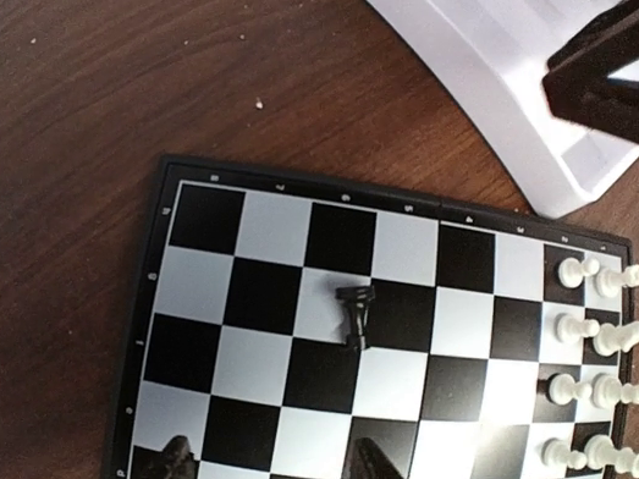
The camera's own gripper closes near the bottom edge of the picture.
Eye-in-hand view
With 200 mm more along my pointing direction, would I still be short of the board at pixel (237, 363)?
no
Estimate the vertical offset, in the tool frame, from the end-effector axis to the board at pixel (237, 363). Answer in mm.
33 down
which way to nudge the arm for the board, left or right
left
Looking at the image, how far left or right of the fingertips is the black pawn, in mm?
36 to the right
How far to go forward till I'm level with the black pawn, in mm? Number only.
85
